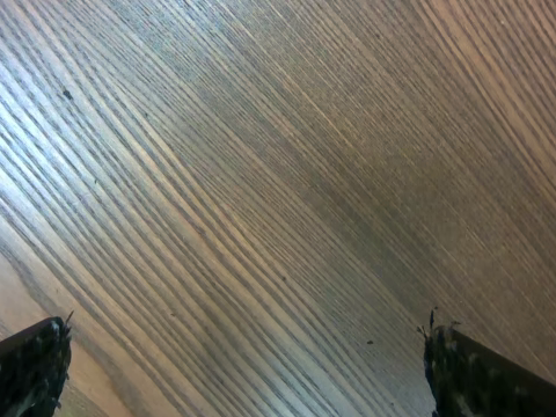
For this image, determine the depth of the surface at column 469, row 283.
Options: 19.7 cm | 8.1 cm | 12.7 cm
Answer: 19.7 cm
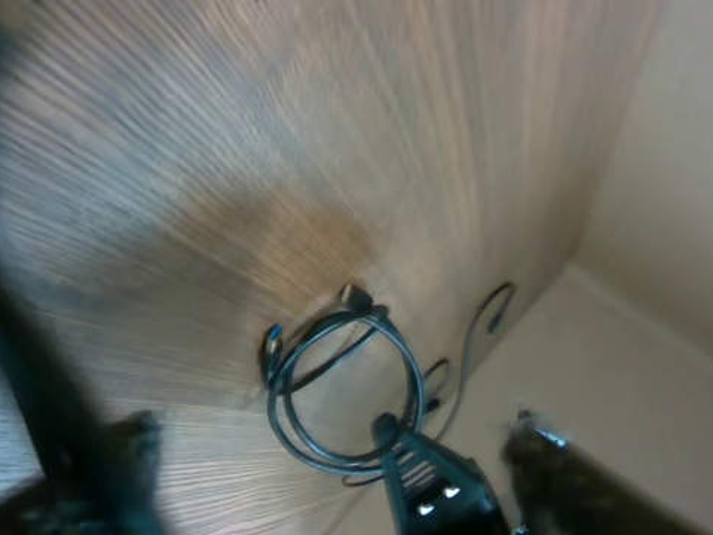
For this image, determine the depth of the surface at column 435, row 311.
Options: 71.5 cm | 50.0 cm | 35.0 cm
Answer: 50.0 cm
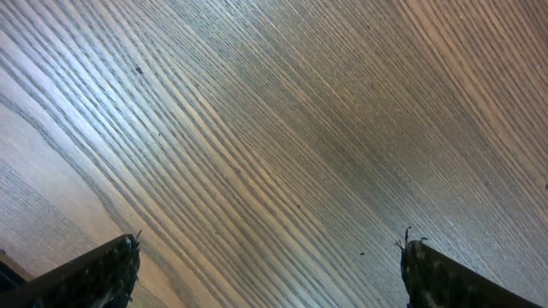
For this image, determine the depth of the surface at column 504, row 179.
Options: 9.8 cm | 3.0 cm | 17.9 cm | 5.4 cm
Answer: 17.9 cm
